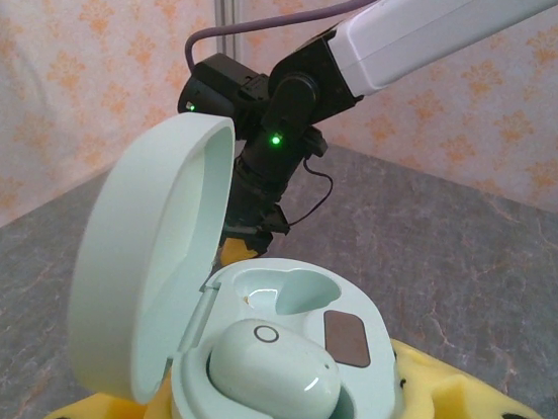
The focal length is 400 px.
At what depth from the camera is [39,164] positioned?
1.878ft

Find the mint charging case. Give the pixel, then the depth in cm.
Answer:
(365, 404), 6.1 cm

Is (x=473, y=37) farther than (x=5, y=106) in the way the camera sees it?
No

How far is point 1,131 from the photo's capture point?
51.5 centimetres

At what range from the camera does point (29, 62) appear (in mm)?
520

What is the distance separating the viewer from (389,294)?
1.529ft

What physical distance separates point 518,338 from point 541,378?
0.151ft

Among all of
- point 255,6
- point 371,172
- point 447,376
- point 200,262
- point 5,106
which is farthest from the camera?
point 255,6

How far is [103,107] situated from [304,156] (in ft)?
1.356

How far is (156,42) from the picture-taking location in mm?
684

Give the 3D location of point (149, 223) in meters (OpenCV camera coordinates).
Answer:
(-0.017, 0.002, 0.051)

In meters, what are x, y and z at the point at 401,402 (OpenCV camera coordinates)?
(0.021, 0.033, 0.066)

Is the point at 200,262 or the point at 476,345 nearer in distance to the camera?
the point at 200,262

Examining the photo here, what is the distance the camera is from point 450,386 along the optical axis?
0.069 metres

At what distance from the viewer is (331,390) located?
0.196 feet

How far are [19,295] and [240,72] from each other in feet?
1.139

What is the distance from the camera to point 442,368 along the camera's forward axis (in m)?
0.074
